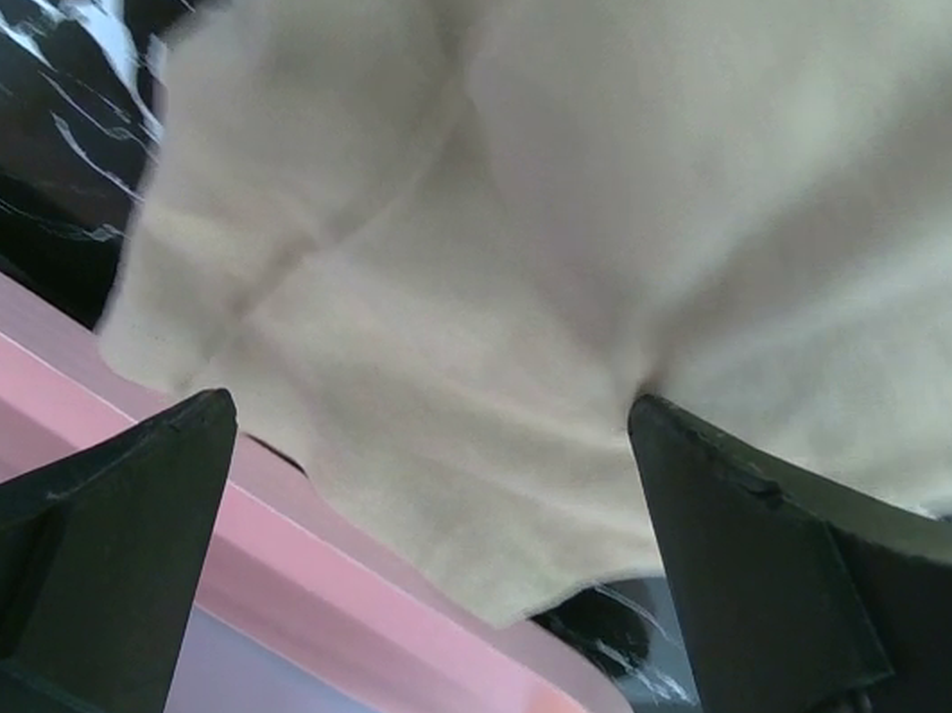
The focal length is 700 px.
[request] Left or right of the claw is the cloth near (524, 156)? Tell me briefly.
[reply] Looks like right.
